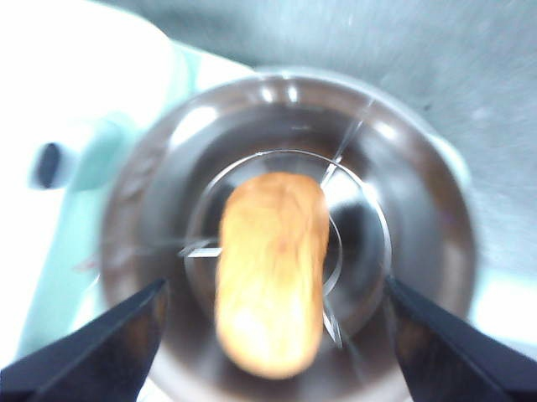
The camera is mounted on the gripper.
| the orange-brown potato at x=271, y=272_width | 4.8 centimetres |
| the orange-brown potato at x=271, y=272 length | 9.6 centimetres |
